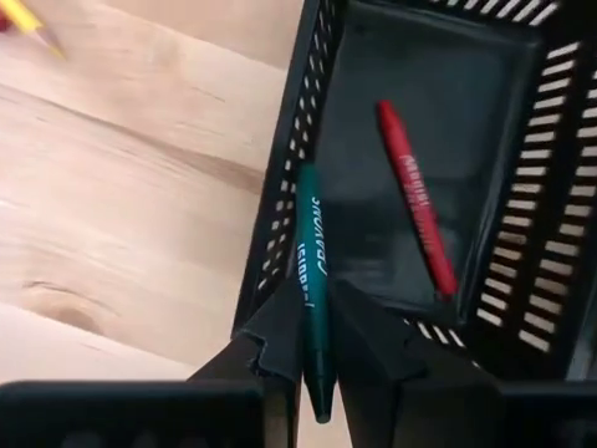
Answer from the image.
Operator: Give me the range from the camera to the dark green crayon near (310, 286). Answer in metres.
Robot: Roughly 0.103 meters
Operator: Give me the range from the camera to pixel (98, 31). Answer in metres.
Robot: Roughly 0.167 meters
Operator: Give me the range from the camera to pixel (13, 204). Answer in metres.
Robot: Roughly 0.172 meters
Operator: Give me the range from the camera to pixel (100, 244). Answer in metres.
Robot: Roughly 0.175 meters
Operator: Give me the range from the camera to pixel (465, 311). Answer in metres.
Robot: Roughly 0.183 meters
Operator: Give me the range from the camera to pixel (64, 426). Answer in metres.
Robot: Roughly 0.035 meters
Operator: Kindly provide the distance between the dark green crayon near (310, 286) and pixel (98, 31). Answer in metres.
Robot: Roughly 0.145 meters
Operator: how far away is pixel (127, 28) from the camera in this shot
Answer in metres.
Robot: Roughly 0.167 meters
